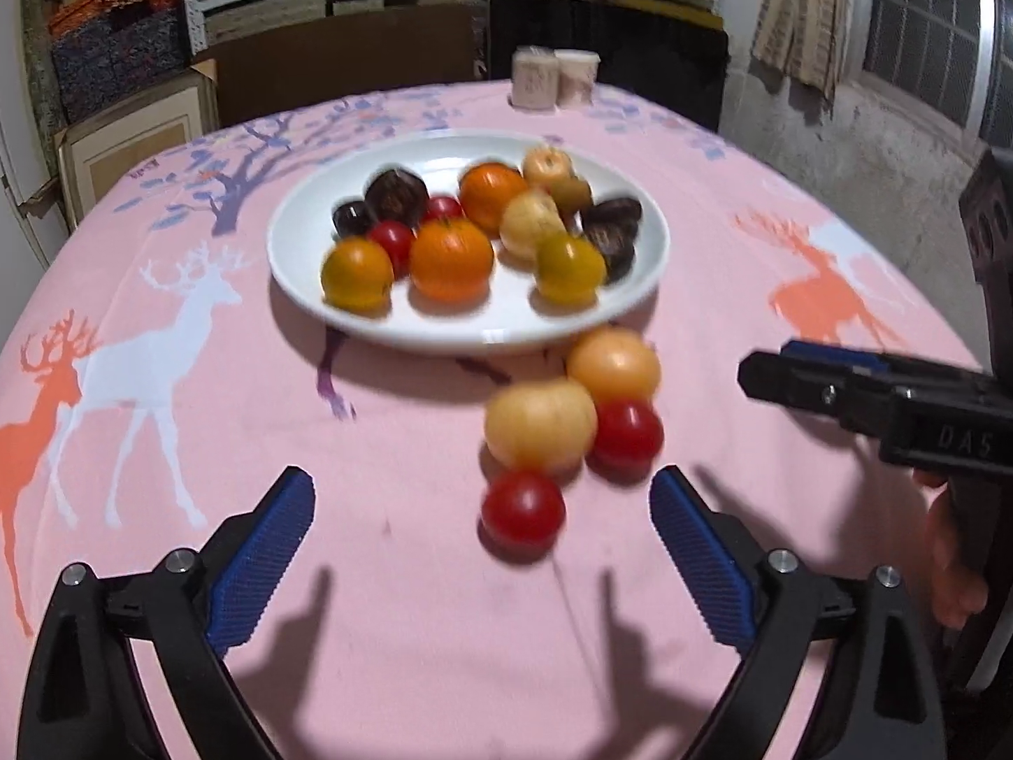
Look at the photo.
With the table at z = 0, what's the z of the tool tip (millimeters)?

39 millimeters

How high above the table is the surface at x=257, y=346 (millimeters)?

0 millimeters

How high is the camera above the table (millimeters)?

159 millimeters

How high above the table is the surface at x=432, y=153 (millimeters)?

22 millimeters

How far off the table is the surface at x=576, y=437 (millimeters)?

27 millimeters

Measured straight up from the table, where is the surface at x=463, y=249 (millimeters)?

37 millimeters

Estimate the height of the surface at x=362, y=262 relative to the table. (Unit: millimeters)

39 millimeters

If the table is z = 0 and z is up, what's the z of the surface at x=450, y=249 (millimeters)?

38 millimeters

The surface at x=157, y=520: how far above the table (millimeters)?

0 millimeters

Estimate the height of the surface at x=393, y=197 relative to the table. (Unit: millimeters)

45 millimeters

